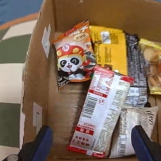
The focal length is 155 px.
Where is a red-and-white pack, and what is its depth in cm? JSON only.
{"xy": [102, 110], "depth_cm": 21.9}
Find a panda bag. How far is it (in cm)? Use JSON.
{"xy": [75, 57], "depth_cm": 23.5}
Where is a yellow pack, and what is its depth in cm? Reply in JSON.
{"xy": [111, 47], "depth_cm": 24.1}
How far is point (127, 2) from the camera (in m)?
0.217
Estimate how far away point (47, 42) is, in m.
0.229
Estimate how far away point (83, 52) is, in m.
0.231
